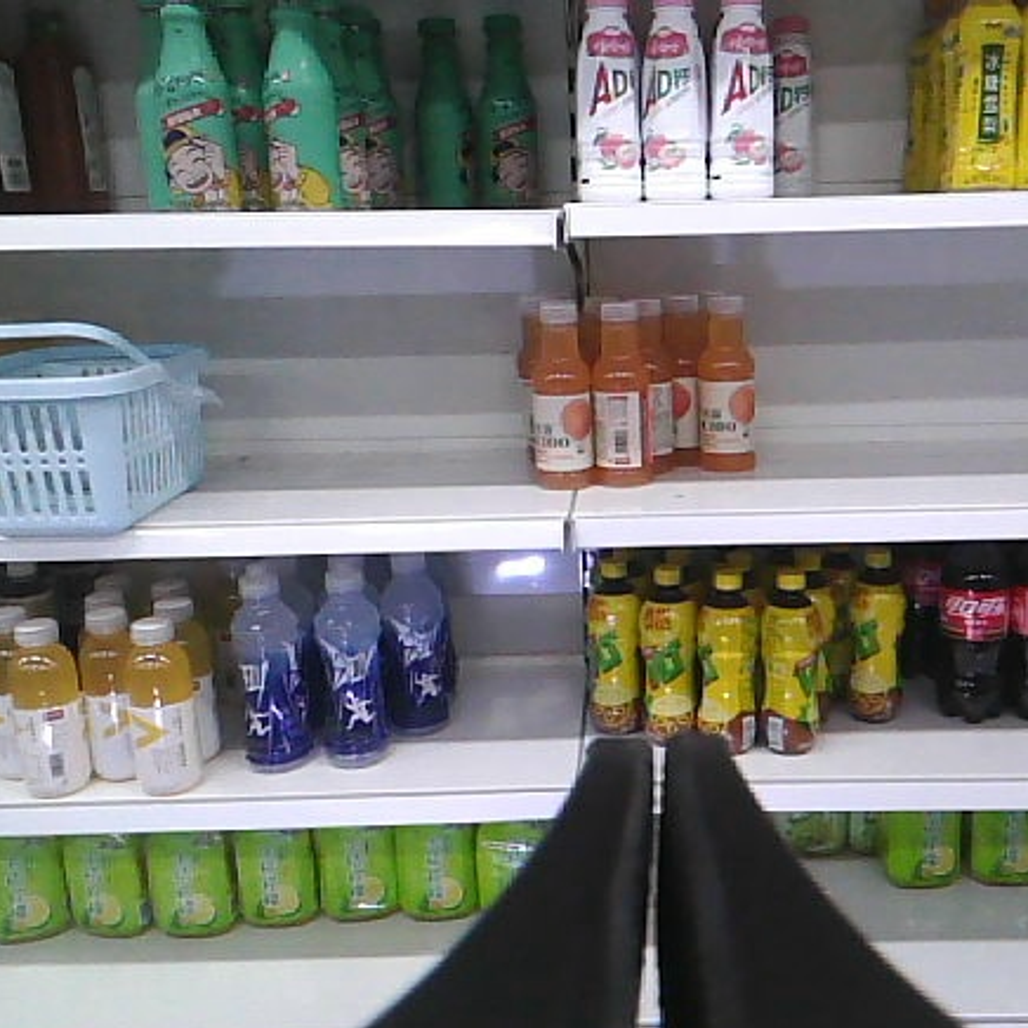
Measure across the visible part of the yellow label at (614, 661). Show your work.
Physical span ≈ 11.0 cm
Edge pixels: (611, 594), (617, 705)
Apparent span = √((617 - 611)² + (705 - 594)²) = 111 px
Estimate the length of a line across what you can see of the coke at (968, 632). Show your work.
Physical span ≈ 5.9 cm
Edge pixels: (943, 632), (1006, 633)
Apparent span = √((1006 - 943)² + (633 - 632)²) = 63 px
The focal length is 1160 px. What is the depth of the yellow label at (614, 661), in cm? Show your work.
Depth = focal length · physical span / apparent span = 1160 · 11.0 / 111 = 115.0 cm
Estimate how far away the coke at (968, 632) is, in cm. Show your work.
Depth = focal length · physical span / apparent span = 1160 · 5.9 / 63 = 108.6 cm
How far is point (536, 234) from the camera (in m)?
0.937
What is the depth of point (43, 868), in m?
1.421
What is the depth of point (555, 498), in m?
1.049
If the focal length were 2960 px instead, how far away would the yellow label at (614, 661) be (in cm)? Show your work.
Depth = focal length · physical span / apparent span = 2960 · 11.0 / 111 = 293.3 cm
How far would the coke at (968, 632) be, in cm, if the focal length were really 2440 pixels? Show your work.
Depth = focal length · physical span / apparent span = 2440 · 5.9 / 63 = 228.5 cm
